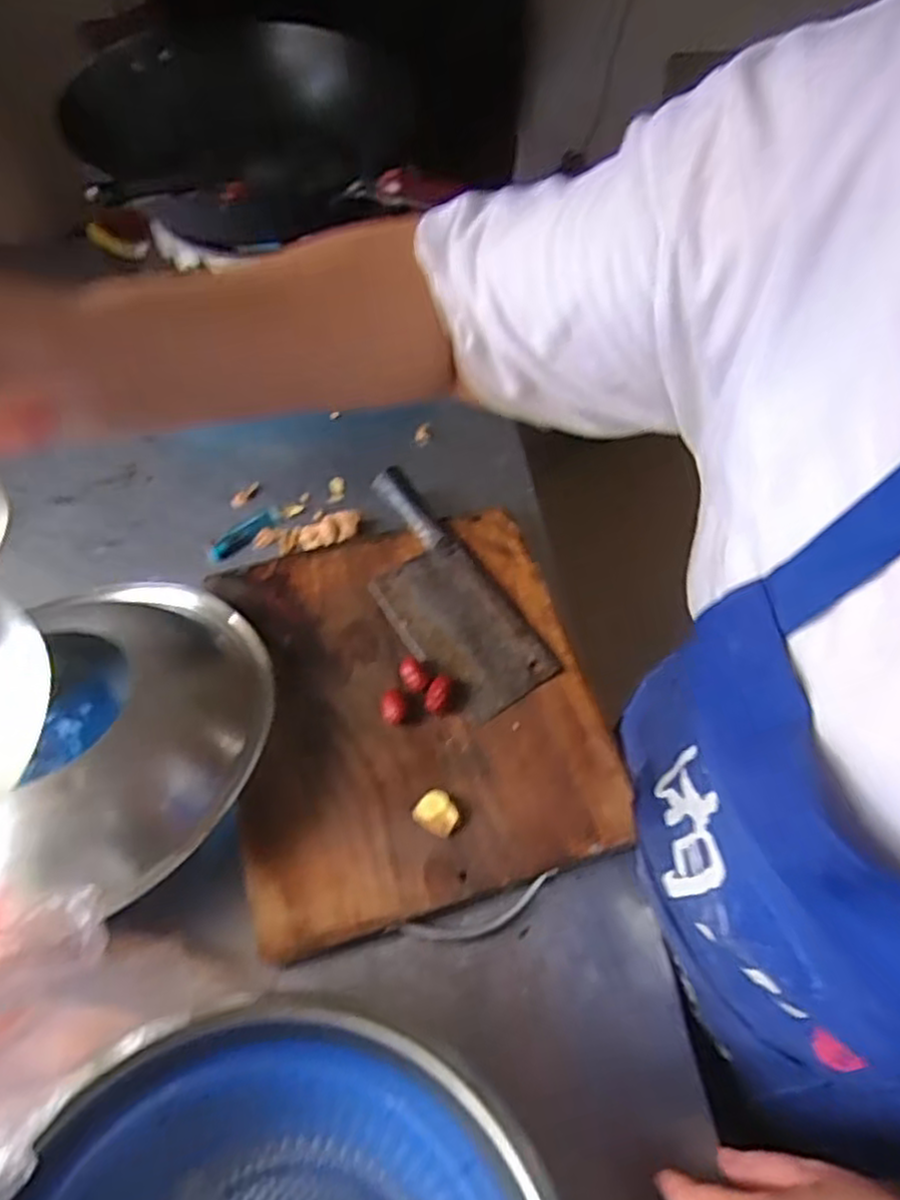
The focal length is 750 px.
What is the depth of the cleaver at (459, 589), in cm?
70.5
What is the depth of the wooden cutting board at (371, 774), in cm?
66.4
